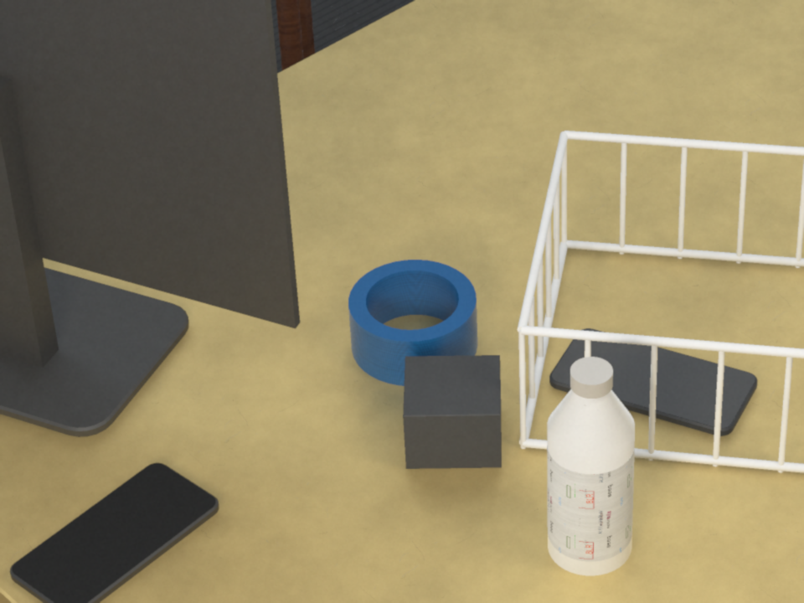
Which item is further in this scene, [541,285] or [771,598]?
[541,285]

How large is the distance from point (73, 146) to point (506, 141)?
50.7 centimetres

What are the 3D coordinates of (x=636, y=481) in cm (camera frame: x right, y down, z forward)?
(18.0, 13.9, 183.6)

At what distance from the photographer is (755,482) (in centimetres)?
183.0

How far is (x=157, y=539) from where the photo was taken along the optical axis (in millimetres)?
1799

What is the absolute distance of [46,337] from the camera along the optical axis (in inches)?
76.67

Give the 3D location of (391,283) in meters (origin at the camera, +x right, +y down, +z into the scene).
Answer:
(-0.009, -0.015, 1.974)

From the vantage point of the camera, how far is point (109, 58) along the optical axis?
174.2 centimetres

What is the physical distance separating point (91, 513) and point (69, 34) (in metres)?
0.366

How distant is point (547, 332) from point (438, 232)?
319 millimetres

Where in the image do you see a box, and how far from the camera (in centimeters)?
[452, 412], 182.2 centimeters

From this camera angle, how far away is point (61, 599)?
5.760 ft

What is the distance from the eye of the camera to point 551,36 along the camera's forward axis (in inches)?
91.20

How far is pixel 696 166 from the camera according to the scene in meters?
2.145

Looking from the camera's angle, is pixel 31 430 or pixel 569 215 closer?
pixel 31 430

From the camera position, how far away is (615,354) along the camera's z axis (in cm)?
193.9

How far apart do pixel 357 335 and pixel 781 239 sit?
1.291 feet
